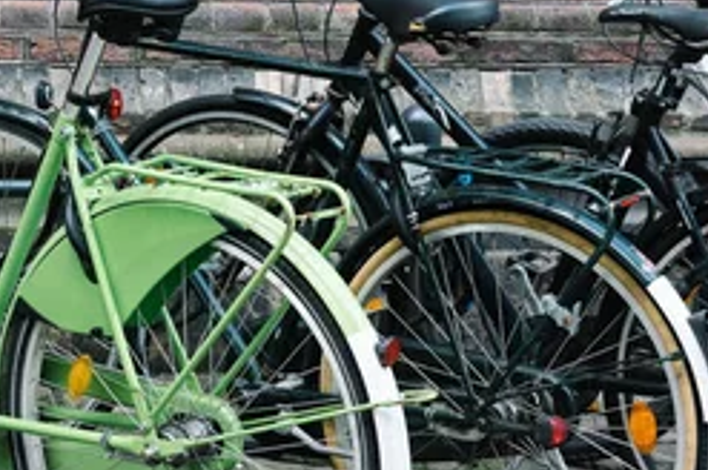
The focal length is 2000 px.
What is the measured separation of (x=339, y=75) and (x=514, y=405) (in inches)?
34.5

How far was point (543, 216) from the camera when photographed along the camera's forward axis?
4.08m

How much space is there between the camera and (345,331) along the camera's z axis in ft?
12.1

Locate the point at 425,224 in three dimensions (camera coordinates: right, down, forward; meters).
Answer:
(0.15, -0.02, 4.18)

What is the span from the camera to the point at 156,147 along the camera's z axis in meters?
5.11

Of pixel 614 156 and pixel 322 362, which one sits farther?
pixel 614 156

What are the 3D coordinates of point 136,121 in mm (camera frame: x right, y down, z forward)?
(-634, -331, 5795)

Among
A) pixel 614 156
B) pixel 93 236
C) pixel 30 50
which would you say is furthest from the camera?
pixel 30 50

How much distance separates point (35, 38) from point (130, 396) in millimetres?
2050

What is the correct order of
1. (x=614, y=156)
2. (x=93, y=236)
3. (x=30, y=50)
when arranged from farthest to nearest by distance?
(x=30, y=50) > (x=614, y=156) > (x=93, y=236)

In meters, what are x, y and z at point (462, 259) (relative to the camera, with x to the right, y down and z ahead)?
(0.23, 0.05, 4.26)

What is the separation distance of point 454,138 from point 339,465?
39.4 inches

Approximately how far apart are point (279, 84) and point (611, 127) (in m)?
1.36

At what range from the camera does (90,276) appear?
390cm

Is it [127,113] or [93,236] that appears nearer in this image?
[93,236]

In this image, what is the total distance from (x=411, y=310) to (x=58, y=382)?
2.52 ft

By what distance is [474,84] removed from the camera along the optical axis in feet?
19.7

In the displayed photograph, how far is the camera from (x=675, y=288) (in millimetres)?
4276

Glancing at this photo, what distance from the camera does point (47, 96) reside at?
482cm

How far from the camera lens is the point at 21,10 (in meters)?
5.72

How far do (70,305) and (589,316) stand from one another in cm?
108

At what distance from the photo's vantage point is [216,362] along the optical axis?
157 inches

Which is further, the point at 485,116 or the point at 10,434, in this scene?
the point at 485,116
